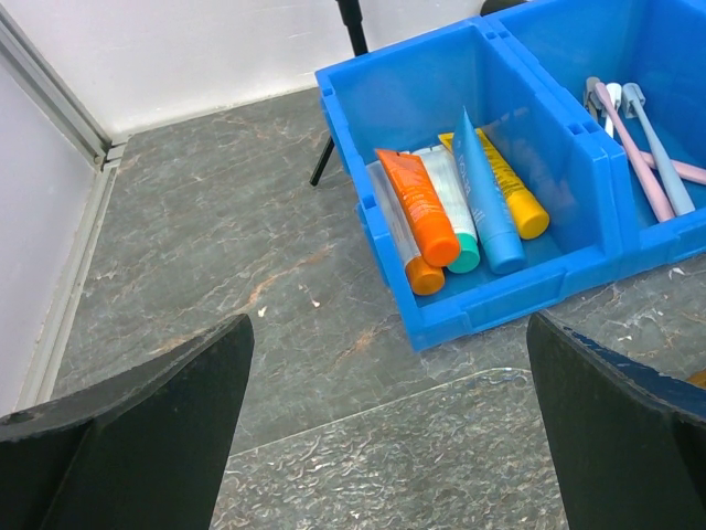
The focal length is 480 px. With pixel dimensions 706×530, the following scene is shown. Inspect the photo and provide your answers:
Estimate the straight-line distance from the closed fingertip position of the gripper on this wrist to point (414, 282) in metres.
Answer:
0.218

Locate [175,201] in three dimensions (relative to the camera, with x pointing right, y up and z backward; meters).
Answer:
(-0.190, 0.069, -0.533)

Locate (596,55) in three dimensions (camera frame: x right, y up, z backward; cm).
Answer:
(23.4, 20.2, -43.8)

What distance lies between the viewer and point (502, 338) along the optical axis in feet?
1.132

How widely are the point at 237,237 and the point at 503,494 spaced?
0.325 metres

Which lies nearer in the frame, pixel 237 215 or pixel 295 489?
pixel 295 489

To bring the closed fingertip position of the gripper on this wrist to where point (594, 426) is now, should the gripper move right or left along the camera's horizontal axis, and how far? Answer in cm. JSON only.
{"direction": "right", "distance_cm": 3.9}

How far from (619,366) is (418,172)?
329mm

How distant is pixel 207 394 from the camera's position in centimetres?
11.5

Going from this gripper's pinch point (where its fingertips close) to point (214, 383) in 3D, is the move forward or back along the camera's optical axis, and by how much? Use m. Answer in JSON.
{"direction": "back", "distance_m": 0.029}

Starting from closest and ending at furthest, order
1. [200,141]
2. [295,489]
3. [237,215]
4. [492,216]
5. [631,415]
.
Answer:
[631,415] < [295,489] < [492,216] < [237,215] < [200,141]

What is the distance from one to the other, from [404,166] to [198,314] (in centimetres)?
22.2

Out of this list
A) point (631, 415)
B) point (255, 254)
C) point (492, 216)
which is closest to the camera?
point (631, 415)

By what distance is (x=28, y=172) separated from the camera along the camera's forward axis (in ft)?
1.841

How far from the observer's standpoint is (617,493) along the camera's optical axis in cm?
8.6

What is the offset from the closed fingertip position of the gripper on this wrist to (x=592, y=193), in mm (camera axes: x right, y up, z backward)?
(140, 64, -139)

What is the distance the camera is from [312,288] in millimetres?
416

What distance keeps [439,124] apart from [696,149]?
22.8 cm

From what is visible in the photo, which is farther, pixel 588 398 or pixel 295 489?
pixel 295 489

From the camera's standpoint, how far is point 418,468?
1.004 ft

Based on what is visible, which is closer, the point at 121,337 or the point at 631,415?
the point at 631,415

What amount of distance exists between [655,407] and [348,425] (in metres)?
0.281

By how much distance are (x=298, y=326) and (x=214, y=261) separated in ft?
0.401

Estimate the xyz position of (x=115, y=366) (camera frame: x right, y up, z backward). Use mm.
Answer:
(-199, -85, -419)

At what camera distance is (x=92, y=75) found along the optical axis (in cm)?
61.1

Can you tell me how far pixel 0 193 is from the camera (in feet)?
1.705

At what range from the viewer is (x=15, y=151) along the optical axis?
551 millimetres
